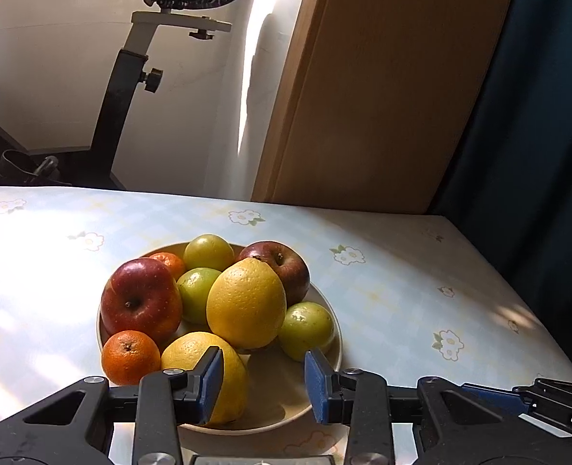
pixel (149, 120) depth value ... 960 mm
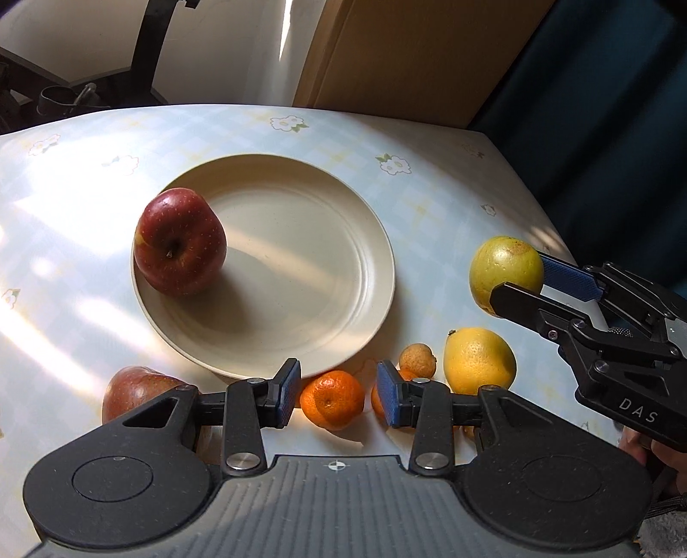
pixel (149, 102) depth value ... 541 mm
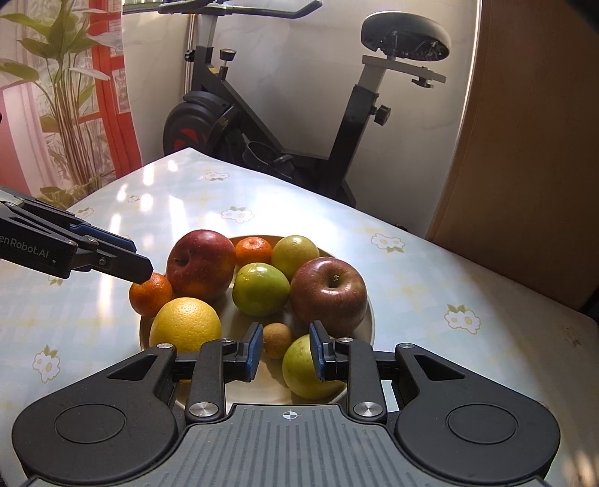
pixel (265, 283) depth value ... 221 mm
